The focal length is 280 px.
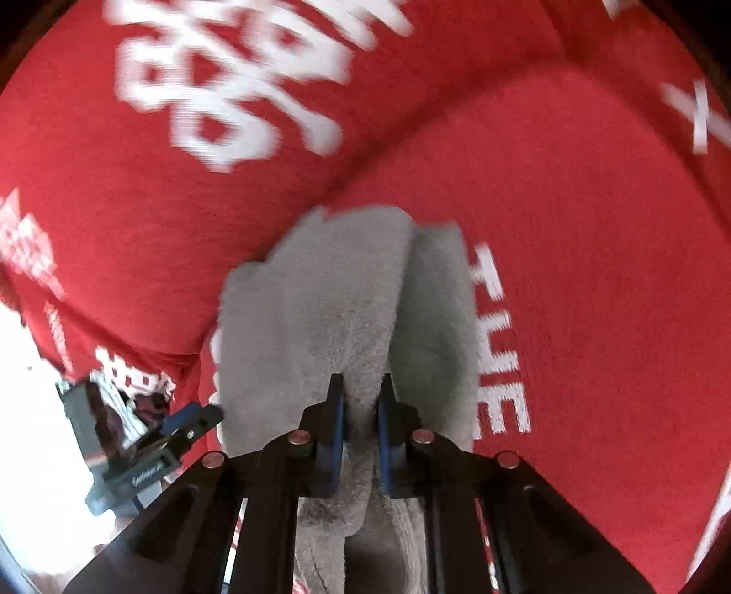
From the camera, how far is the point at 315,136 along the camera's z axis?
0.601ft

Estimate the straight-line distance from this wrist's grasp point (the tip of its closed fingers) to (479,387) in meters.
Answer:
0.066

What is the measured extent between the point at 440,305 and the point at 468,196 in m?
0.082

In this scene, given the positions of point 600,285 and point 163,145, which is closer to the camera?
point 600,285

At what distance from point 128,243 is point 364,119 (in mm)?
272

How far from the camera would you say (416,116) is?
191 millimetres

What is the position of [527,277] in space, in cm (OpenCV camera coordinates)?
(9.3, -1.8, 13.6)

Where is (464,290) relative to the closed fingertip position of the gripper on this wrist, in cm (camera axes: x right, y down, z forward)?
(5.8, -4.8, 2.2)

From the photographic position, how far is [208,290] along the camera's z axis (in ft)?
1.094

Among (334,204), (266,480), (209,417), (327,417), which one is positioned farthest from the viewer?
(334,204)

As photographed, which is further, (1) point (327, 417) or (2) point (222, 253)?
(2) point (222, 253)

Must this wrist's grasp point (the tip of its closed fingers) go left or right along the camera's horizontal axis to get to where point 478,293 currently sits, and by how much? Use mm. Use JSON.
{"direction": "right", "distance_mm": 68}

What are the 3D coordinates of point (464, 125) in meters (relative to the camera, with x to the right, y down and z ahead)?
(0.083, -0.148, 0.177)

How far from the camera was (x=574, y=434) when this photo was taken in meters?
0.101

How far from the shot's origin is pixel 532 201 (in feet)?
0.455

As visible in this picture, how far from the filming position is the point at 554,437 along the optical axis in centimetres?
10.8

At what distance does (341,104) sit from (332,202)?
0.377 feet

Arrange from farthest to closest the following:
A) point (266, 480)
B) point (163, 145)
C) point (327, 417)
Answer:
point (163, 145) → point (327, 417) → point (266, 480)

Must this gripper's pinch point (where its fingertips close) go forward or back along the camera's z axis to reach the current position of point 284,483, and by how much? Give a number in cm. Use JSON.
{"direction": "back", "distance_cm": 6.6}

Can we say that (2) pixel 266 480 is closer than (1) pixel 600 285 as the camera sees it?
Yes

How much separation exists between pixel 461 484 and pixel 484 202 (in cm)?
16.4

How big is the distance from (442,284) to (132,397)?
95.7 cm

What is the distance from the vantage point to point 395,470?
0.238 feet

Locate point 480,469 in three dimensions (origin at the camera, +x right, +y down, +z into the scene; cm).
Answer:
(3.7, 4.9, 7.0)

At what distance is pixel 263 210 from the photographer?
242 millimetres

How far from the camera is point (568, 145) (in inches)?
4.87
